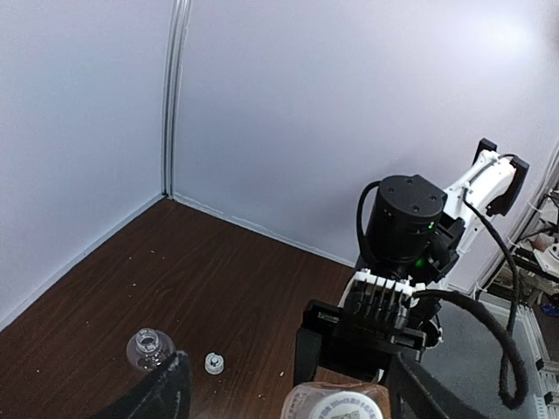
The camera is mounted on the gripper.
A lid slides in horizontally and hides the bottle @ (150,346) only after hiding the white cap @ (342,403). From which side of the image does it enter: right or left?
Right
Poking the bottle @ (150,346) so it drifts toward the white cap @ (342,403): right or left side, as the camera sees it?
Left
